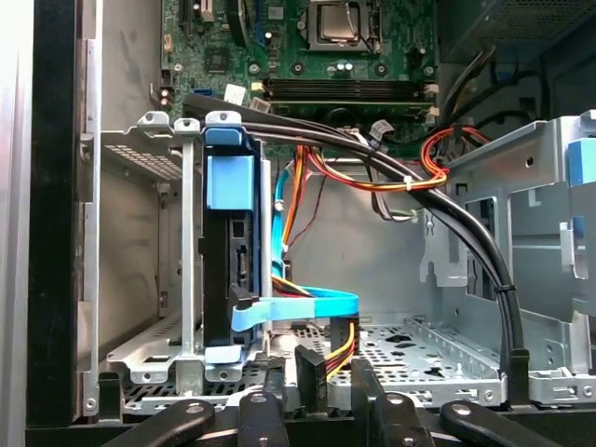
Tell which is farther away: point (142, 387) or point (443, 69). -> Point (443, 69)
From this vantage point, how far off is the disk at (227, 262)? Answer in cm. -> 18.0 centimeters
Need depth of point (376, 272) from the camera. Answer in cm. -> 33.8 centimeters
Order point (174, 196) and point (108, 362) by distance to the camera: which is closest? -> Point (108, 362)
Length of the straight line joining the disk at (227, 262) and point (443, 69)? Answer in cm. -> 28.6 centimeters
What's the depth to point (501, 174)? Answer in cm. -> 23.5 centimeters
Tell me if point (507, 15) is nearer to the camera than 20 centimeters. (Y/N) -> N
